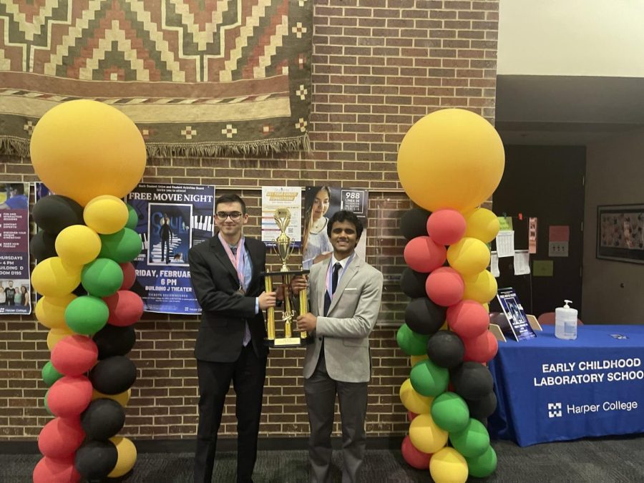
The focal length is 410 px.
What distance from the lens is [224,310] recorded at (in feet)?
6.60

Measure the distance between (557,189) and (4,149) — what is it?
243 inches

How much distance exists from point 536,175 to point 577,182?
582 millimetres

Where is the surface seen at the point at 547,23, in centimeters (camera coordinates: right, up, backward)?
(164, 158, -294)

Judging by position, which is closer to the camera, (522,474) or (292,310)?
(292,310)

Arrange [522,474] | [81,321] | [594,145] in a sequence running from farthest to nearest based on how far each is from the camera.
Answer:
[594,145], [522,474], [81,321]

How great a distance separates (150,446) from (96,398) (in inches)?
32.6

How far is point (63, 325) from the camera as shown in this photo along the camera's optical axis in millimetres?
2172

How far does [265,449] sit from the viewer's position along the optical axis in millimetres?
2842

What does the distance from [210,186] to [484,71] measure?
6.65 ft

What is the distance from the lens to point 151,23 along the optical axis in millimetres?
2650

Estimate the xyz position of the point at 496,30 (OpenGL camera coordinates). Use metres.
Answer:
(1.19, 1.44, -2.76)

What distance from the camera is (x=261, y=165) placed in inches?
109

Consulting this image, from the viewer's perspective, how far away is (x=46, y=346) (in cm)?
278

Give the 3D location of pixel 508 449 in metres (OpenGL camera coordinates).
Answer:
(1.30, -1.44, -2.82)

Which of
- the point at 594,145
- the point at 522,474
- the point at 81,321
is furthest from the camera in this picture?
the point at 594,145

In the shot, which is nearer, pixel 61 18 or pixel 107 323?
pixel 107 323

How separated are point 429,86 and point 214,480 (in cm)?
290

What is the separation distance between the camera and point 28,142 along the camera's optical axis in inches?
105

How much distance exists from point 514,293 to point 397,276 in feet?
3.37

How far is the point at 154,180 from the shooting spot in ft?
8.99

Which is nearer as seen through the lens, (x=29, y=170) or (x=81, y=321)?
(x=81, y=321)

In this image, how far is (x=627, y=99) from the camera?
3668 mm
